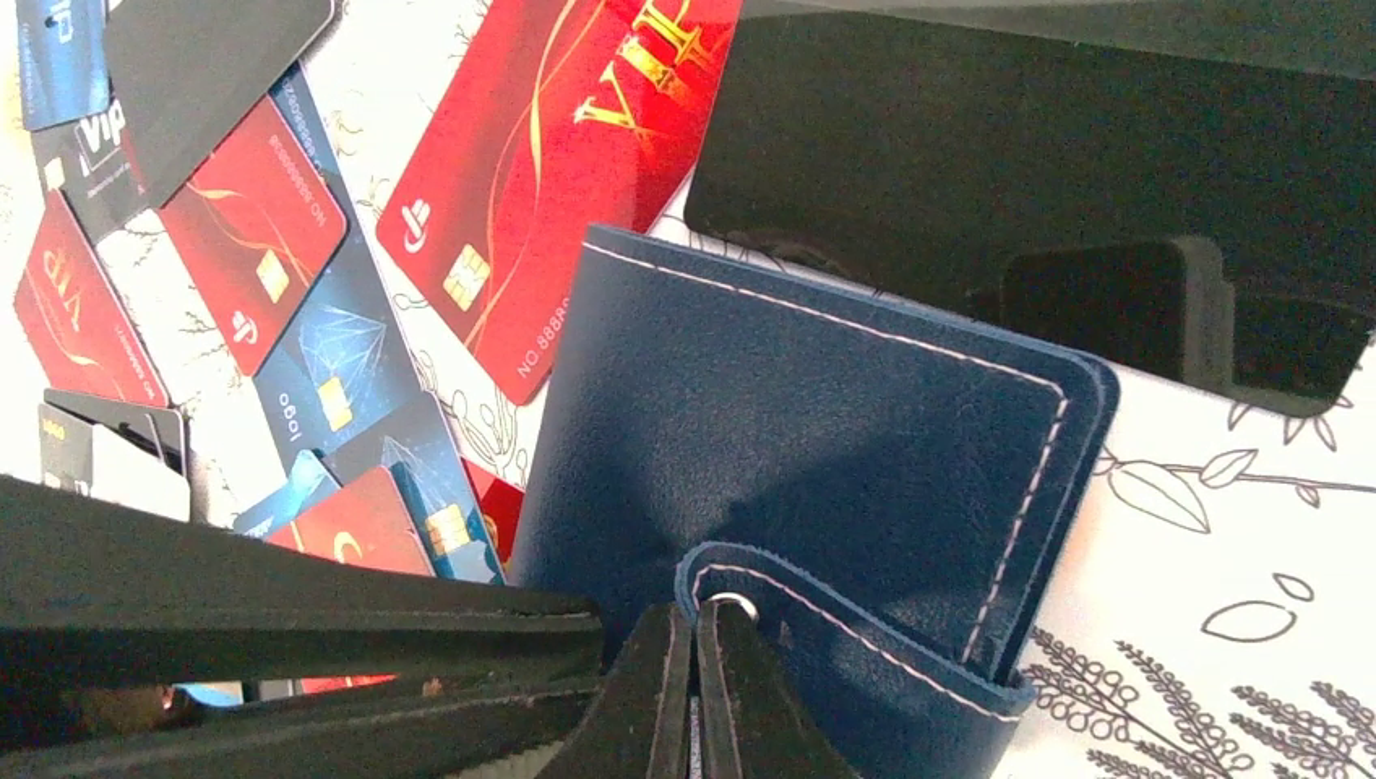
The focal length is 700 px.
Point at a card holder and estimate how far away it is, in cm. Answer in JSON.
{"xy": [818, 429], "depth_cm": 8.5}
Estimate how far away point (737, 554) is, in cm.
8.9
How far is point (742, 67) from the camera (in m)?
0.095
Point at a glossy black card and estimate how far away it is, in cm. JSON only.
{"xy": [198, 55], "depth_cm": 15.0}
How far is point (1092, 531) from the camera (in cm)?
8.3
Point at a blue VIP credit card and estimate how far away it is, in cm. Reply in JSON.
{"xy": [336, 380], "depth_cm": 14.2}
